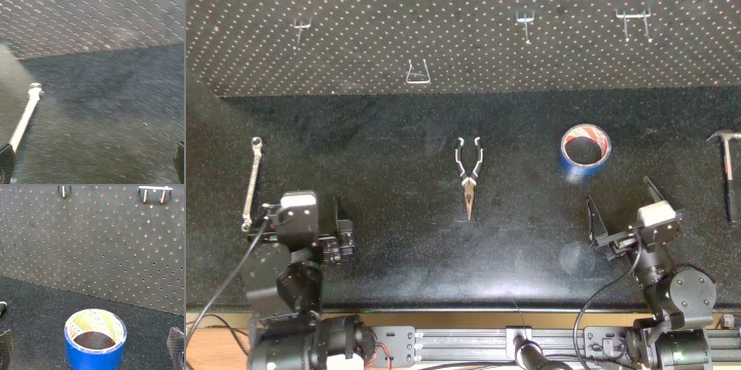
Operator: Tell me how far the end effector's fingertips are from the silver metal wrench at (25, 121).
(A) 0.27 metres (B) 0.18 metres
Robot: (A)
